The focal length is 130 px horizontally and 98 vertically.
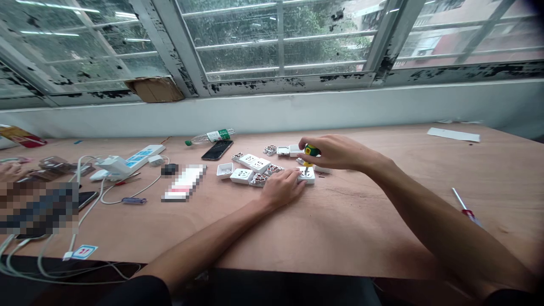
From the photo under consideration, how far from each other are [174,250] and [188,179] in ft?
0.825

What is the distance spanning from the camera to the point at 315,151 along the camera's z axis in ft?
0.822

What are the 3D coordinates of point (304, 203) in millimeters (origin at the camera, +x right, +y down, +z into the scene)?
(79, 160, 325)

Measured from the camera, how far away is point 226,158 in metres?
0.523

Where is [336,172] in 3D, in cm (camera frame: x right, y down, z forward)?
(19.6, 7.6, 40.1)

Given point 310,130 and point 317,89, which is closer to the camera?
point 317,89

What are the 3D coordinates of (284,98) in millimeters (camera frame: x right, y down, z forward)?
(58, -316, 580)

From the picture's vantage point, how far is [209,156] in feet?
1.761

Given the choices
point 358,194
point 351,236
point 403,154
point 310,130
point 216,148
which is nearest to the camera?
point 351,236

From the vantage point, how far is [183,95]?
0.640 meters

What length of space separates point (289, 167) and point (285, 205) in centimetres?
17.3

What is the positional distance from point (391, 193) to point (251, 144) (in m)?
0.495

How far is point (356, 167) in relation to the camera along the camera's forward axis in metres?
0.209

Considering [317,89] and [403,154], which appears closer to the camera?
[403,154]

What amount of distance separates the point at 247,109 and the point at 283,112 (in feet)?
0.570

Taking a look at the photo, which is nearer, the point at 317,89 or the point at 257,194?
the point at 257,194

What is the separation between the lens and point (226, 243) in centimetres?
24.1

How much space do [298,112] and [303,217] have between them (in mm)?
554

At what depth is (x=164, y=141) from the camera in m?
0.684

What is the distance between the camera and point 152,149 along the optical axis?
593 mm

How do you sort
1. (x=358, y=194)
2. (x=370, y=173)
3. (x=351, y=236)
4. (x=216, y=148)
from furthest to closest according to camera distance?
(x=216, y=148)
(x=358, y=194)
(x=351, y=236)
(x=370, y=173)

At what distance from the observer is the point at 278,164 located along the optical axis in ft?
1.568

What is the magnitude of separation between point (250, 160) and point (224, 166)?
0.090 meters
